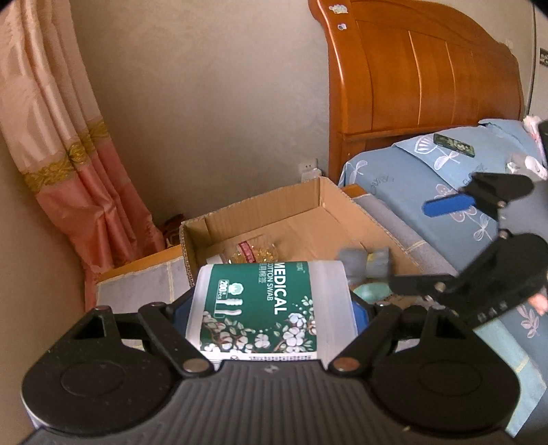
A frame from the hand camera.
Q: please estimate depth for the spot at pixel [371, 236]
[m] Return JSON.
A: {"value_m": 0.341}
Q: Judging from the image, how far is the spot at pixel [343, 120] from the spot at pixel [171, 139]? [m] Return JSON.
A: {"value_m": 0.557}
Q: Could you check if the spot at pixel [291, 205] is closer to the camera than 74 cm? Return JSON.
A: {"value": true}
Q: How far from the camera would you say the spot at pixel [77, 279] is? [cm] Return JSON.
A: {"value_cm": 54.6}
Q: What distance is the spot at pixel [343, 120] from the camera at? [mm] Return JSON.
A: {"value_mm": 726}
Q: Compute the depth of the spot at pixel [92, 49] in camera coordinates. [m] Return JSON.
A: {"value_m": 0.470}
